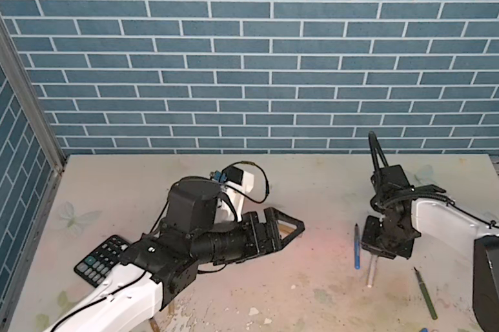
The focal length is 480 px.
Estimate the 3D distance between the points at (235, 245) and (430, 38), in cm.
65.3
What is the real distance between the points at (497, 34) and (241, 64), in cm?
54.7
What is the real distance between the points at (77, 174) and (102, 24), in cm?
40.9
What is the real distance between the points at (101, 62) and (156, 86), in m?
0.129
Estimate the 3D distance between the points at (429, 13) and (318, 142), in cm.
40.0
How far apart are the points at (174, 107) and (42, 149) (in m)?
0.366
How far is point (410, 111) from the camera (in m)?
1.163
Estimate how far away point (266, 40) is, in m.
1.013
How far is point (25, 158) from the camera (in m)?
1.127
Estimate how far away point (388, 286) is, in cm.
99.7
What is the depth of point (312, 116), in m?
1.164
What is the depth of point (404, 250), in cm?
94.3
